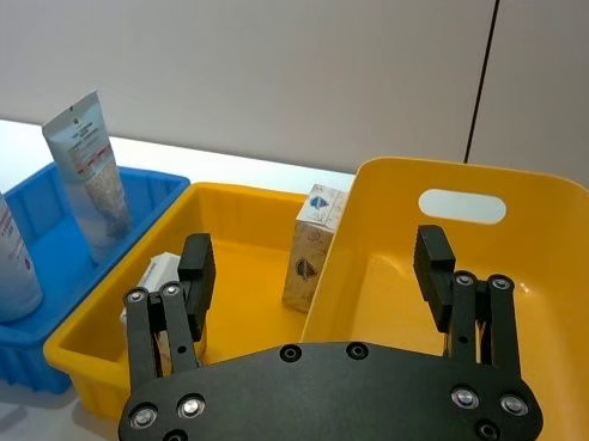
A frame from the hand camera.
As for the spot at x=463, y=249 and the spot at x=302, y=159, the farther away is the spot at x=302, y=159.
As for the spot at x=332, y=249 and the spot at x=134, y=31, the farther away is the spot at x=134, y=31.
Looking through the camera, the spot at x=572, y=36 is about 0.479 m away.
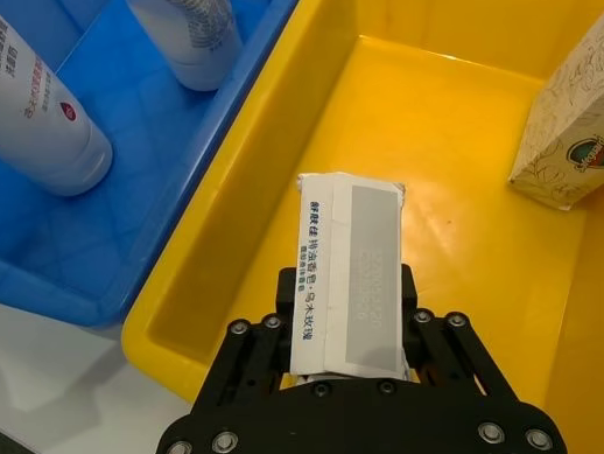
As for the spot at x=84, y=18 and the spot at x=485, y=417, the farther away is the spot at x=84, y=18.
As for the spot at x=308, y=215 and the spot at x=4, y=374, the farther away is the spot at x=4, y=374.
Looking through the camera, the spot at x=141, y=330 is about 0.168 m away.
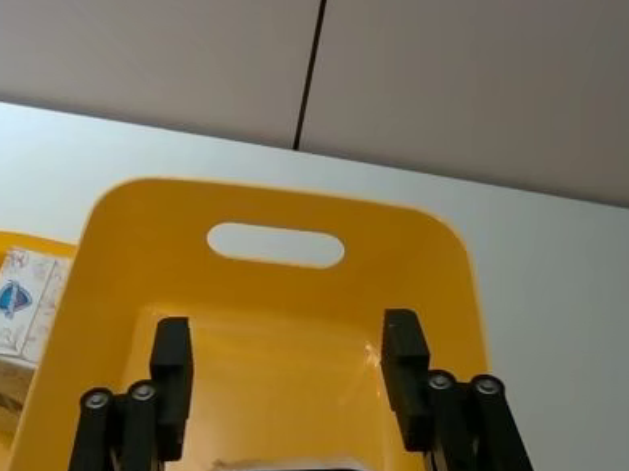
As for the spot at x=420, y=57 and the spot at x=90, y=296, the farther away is the spot at x=420, y=57.
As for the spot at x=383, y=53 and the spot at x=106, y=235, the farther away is the spot at x=383, y=53.
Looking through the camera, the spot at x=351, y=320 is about 0.422 m away.
